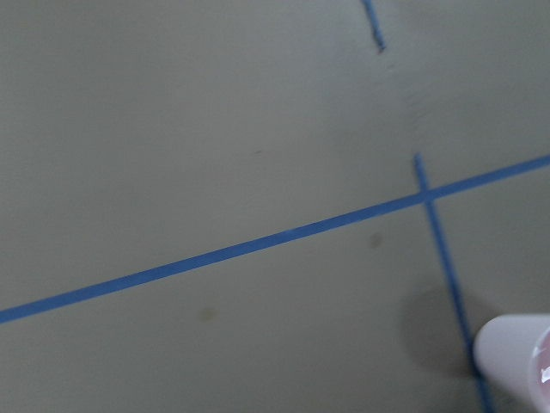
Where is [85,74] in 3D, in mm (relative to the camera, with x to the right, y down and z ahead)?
(-175, -124, 368)

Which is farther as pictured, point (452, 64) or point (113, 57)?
point (452, 64)

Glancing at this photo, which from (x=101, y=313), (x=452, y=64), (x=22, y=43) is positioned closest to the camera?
(x=101, y=313)

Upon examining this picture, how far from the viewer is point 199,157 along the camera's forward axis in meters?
0.367

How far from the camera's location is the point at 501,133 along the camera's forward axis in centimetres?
39.6

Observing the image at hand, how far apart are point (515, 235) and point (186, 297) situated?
1.031 ft

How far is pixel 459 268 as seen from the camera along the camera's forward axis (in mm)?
374

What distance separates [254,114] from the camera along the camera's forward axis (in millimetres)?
377

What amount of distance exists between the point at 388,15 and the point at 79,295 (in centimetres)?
39.5

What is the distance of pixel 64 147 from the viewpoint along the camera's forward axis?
35.8 cm

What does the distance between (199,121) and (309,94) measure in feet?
0.355

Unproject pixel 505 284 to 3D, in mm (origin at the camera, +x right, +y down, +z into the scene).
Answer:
(217, 71, 376)

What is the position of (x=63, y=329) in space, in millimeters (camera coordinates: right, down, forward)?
(-179, 102, 337)

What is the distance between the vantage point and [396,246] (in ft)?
1.219

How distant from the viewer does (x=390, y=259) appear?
14.54 inches

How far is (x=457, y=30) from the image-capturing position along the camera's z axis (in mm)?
408

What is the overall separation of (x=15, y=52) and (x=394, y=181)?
373 millimetres

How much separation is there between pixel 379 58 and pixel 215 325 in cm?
29.8

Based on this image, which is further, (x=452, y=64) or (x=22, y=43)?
(x=452, y=64)

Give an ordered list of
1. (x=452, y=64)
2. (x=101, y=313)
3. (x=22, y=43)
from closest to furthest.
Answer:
(x=101, y=313) < (x=22, y=43) < (x=452, y=64)

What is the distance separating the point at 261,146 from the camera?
0.374 m

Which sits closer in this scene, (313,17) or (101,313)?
(101,313)

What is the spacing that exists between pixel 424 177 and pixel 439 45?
139mm
